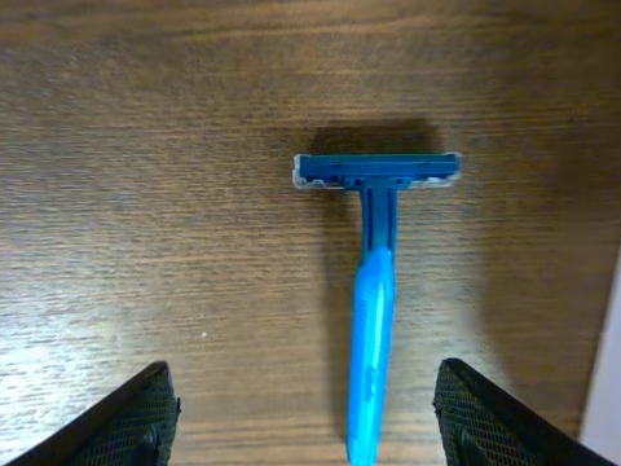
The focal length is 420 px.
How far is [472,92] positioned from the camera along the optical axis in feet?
0.36

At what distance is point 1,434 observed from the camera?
15.6 centimetres

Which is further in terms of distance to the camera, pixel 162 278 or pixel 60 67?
pixel 162 278

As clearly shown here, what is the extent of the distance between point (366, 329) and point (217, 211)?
0.180ft

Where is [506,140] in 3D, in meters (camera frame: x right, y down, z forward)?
(0.054, -0.026, 0.116)

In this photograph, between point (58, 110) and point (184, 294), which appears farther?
point (184, 294)

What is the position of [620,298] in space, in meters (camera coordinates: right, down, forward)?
(0.098, 0.021, 0.132)

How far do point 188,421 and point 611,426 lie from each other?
0.15 metres

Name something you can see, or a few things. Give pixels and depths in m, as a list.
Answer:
- razor (373, 311): 0.116 m
- table (89, 194): 0.121 m

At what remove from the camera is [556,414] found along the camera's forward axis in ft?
0.50

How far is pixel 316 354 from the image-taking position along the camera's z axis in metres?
0.14

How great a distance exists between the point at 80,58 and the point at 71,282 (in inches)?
2.65

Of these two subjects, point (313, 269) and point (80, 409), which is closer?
point (313, 269)

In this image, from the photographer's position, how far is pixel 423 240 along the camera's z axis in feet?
0.42

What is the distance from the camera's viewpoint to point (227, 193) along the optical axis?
122 millimetres

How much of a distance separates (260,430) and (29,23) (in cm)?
14.6

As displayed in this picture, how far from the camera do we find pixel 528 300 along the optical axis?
5.30 inches

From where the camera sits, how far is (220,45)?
0.11m
